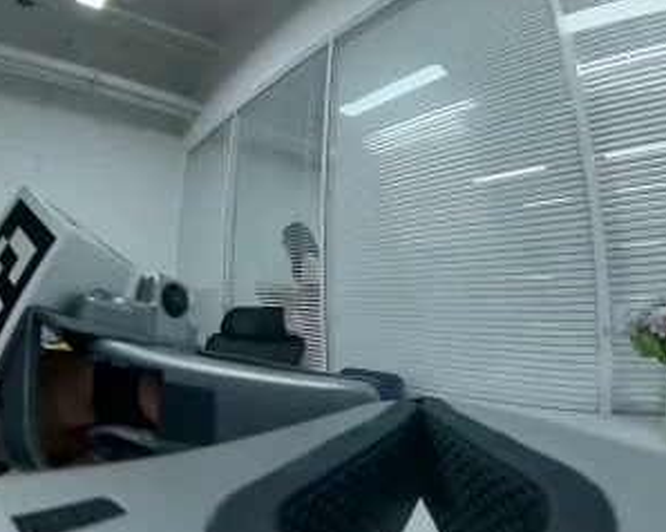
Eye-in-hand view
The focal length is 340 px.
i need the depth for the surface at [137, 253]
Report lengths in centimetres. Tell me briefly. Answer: The range from the camera to the surface at [137, 253] is 310.1 cm.
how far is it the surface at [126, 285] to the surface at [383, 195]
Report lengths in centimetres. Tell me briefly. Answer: Measured point to point, the surface at [126, 285] and the surface at [383, 195] are 117.6 cm apart.
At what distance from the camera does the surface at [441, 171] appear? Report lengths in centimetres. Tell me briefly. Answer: The z-distance from the camera to the surface at [441, 171] is 106.4 cm.
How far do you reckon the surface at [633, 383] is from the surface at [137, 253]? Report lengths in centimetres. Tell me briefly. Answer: The 3D distance between the surface at [633, 383] and the surface at [137, 253] comes to 359.5 cm.
